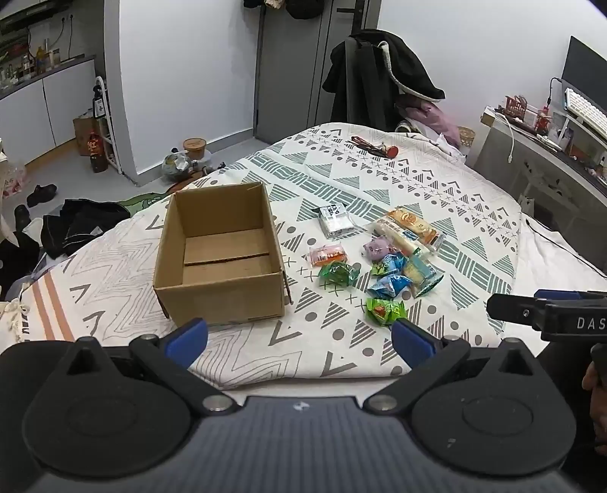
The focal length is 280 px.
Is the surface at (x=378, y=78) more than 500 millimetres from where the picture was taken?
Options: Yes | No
Yes
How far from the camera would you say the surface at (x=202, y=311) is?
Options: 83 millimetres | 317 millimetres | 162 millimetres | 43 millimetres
317 millimetres
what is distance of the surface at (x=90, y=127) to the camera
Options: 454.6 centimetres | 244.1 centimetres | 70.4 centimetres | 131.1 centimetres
131.1 centimetres
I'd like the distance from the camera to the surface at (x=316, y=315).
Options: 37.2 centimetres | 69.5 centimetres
37.2 centimetres
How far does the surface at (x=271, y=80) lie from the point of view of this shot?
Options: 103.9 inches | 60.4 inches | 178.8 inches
60.4 inches
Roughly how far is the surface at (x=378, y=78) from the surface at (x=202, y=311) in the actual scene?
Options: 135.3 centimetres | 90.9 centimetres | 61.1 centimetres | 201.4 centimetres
90.9 centimetres
